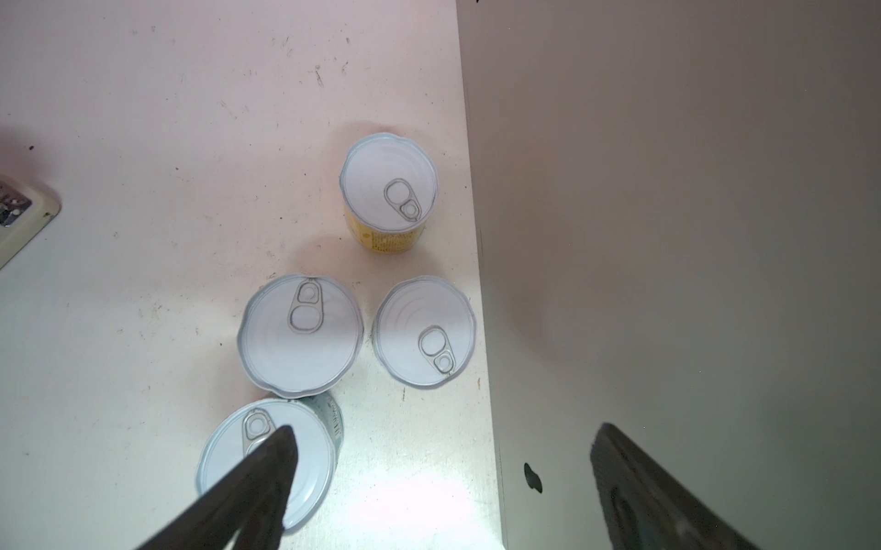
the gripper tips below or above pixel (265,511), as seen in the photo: Above.
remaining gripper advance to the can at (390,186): 17 cm.
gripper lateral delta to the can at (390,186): 4 cm left.
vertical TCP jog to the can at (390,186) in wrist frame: 4 cm up.
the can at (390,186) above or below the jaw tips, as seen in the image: Above.
